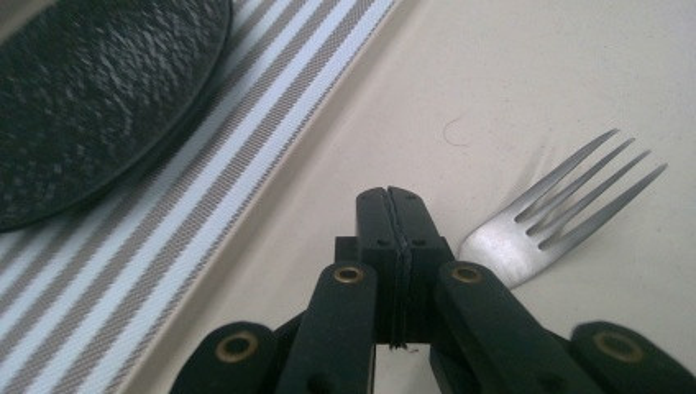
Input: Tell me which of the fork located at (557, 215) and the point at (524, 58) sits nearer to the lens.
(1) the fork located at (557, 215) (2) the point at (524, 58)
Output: (1) the fork located at (557, 215)
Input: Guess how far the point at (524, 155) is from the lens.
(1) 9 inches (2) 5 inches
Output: (2) 5 inches
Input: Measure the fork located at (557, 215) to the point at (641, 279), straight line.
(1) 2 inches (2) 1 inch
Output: (2) 1 inch
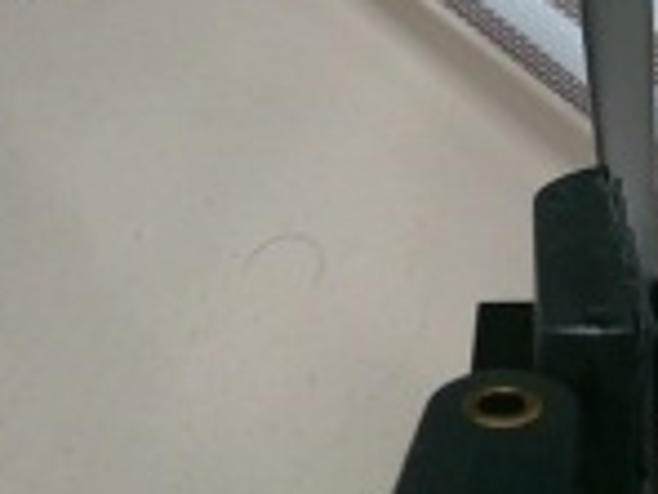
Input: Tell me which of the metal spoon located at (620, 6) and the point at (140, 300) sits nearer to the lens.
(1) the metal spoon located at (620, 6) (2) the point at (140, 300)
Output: (1) the metal spoon located at (620, 6)
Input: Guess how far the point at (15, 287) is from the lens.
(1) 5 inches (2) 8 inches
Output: (2) 8 inches
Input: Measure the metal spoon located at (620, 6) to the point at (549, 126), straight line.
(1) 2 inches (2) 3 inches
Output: (2) 3 inches
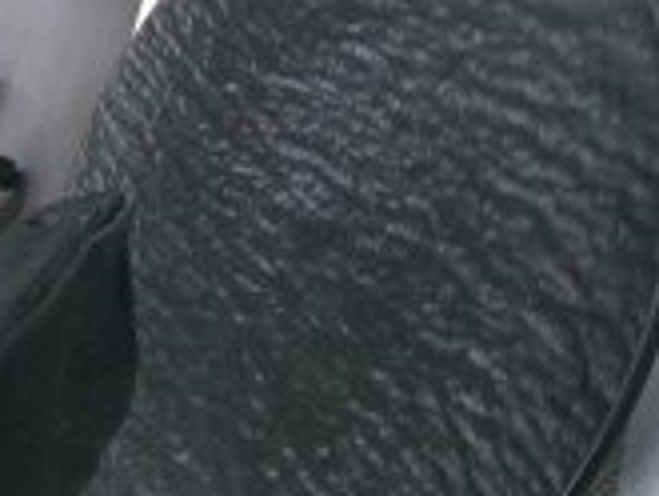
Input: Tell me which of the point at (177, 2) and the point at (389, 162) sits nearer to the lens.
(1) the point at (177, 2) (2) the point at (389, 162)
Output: (2) the point at (389, 162)
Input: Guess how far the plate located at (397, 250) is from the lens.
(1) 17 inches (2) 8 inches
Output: (2) 8 inches
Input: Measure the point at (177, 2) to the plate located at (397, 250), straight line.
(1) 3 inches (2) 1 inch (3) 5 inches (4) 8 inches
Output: (3) 5 inches
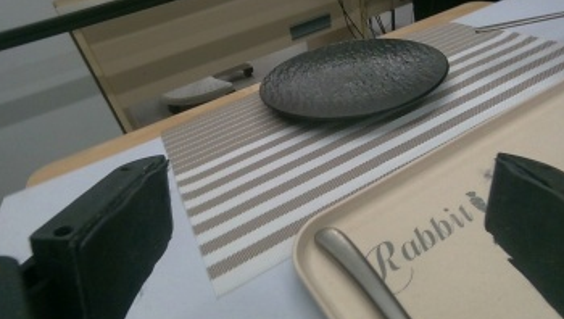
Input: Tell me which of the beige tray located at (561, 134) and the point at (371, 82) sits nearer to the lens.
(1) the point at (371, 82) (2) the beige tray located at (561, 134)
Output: (2) the beige tray located at (561, 134)
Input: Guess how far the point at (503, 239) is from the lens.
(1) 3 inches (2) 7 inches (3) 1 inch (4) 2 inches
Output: (1) 3 inches
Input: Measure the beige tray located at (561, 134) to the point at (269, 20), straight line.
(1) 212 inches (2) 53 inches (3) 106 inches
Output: (2) 53 inches
